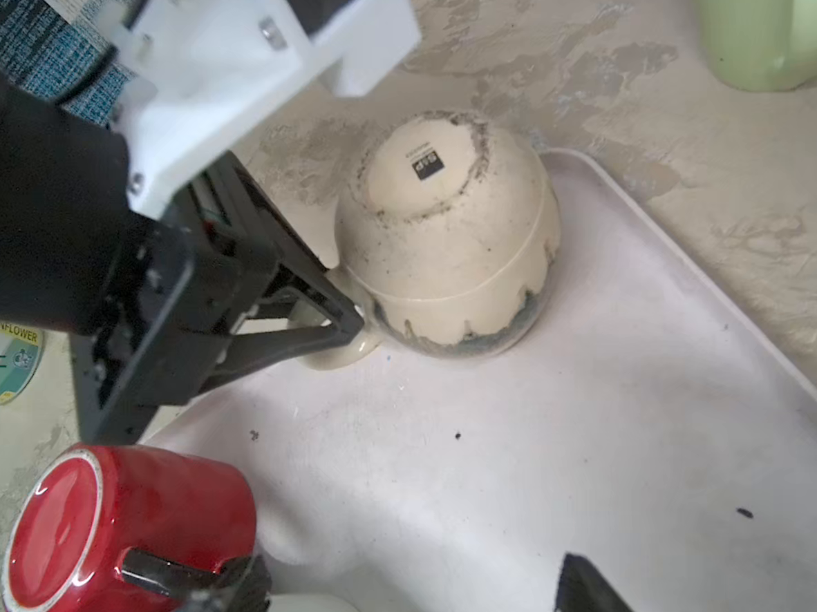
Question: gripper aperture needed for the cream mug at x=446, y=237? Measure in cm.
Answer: ~9.1 cm

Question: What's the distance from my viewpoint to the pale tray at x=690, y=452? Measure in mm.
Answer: ~186 mm

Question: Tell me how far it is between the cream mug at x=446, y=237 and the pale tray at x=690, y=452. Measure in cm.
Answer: ~12.6 cm

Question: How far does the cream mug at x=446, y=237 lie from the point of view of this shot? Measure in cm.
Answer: ~17.2 cm

